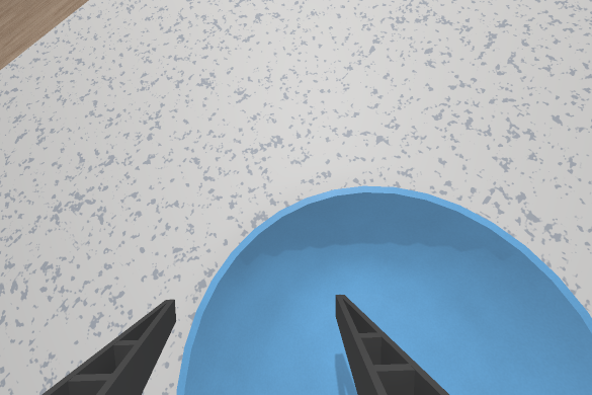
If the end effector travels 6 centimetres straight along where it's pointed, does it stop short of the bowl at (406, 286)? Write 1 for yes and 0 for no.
0

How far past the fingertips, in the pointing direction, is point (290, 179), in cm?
6.6 centimetres

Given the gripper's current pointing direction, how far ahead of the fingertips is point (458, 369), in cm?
0.7 centimetres

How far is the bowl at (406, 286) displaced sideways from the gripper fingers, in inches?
Right by 2.8 inches

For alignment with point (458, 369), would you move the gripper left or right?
Right

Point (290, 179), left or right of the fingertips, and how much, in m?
Right by 0.017 metres

